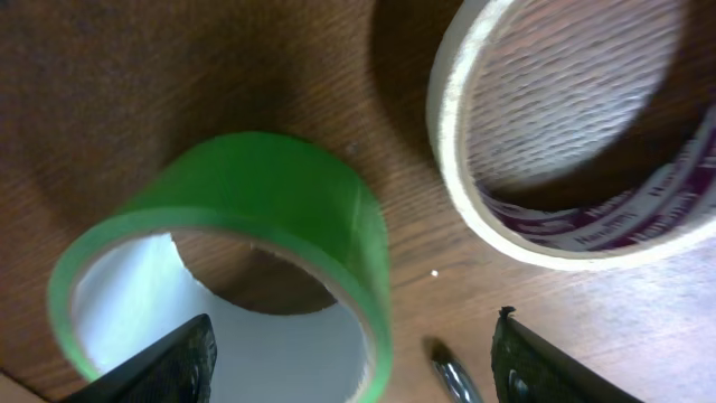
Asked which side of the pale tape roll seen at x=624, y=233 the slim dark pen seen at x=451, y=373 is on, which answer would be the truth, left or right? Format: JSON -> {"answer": "left"}
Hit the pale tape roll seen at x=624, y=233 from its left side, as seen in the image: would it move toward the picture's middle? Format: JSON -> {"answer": "no"}
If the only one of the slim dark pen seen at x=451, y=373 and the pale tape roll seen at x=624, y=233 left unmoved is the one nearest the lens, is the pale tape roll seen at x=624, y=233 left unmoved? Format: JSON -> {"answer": "yes"}
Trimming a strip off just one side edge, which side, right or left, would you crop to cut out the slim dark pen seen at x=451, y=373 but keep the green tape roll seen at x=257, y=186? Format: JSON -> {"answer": "right"}
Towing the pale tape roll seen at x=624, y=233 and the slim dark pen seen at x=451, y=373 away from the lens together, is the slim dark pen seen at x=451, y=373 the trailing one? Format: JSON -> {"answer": "no"}
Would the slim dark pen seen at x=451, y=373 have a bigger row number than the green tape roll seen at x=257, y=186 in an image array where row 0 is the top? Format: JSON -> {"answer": "yes"}
